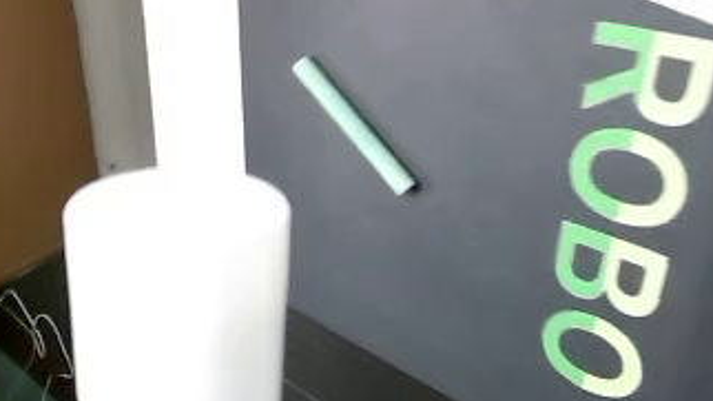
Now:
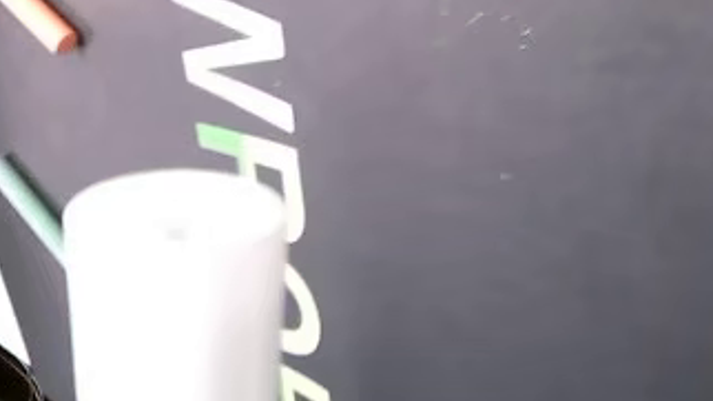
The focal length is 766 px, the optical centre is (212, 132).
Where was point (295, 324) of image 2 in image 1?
[652, 198]
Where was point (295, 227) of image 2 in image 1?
[691, 110]
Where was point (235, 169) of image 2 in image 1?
[632, 63]
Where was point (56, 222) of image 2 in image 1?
[363, 125]
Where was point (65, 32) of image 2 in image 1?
out of view
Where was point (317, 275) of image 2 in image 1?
[700, 156]
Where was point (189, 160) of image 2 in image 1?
[573, 57]
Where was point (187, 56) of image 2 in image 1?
out of view
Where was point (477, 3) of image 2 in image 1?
out of view
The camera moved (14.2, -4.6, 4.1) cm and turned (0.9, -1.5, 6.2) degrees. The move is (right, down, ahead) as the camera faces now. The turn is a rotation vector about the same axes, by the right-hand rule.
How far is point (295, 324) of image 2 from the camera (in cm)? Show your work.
Match in image 1: (652, 198)
Lens distortion: small
Corrected for the turn = (652, 198) rotated by (-0.9, 1.5, -6.2) degrees = (685, 161)
Disparity in x = 685 - 295 = 390 px
Pixels from centre = 685 - 212 = 473 px
Depth = (focal length * move right - pixels from centre * move ahead) / disparity = (766 * 14.2 - 473 * 4.1) / 390 = (10877.2 - 1939.3) / 390 = 8937.9 / 390 = 22.9 cm
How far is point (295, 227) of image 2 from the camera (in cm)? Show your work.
Match in image 1: (691, 110)
Lens distortion: small
Corrected for the turn = (691, 110) rotated by (-0.9, 1.5, -6.2) degrees = (714, 68)
Disparity in x = 714 - 295 = 419 px
Pixels from centre = 714 - 212 = 502 px
Depth = (focal length * move right - pixels from centre * move ahead) / disparity = (766 * 14.2 - 502 * 4.1) / 419 = (10877.2 - 2058.2) / 419 = 8819 / 419 = 21.0 cm
